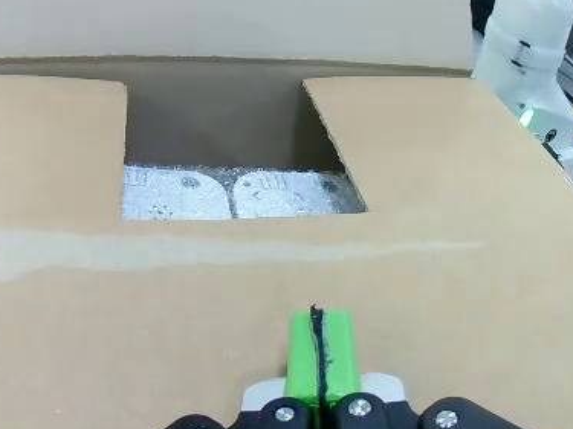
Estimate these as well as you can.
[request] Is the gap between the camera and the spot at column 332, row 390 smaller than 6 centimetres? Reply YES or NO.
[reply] NO
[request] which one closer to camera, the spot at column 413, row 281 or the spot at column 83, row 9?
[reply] the spot at column 413, row 281
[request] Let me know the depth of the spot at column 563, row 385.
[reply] 16.6 centimetres
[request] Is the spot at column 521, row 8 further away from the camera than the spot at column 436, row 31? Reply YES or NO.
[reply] YES
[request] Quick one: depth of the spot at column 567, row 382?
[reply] 16.8 centimetres
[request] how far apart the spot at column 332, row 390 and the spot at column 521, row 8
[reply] 63.9 centimetres
